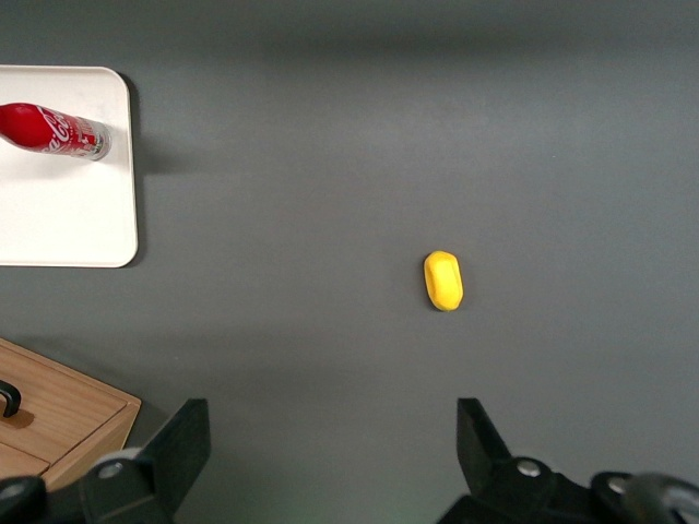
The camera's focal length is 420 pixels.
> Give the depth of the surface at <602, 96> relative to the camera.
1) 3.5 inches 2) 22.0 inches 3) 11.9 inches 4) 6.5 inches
2
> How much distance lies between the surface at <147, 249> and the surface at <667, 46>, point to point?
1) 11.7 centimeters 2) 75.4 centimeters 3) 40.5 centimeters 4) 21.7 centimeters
2
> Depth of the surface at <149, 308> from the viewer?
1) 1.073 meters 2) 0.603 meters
2
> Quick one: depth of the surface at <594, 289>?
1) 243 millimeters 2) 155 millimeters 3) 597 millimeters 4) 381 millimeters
3
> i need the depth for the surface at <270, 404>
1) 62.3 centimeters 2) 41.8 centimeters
1
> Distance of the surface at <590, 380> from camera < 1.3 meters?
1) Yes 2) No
1
